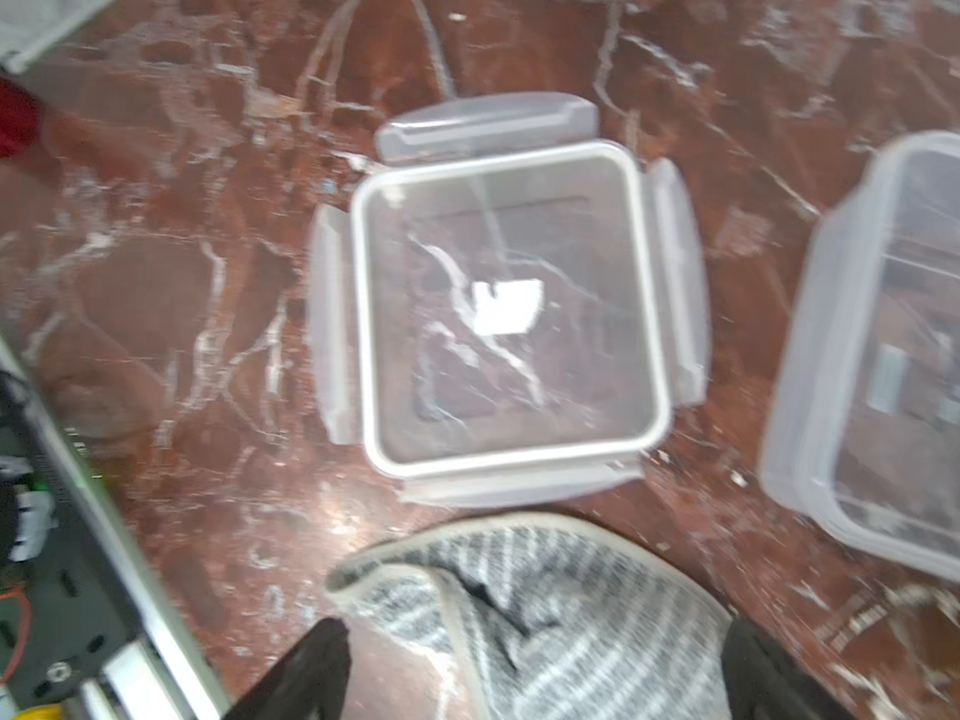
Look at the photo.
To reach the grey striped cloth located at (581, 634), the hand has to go right.
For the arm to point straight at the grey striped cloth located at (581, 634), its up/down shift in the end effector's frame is 12.6 centimeters down.
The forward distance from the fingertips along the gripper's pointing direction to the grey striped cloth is 9.2 centimeters.
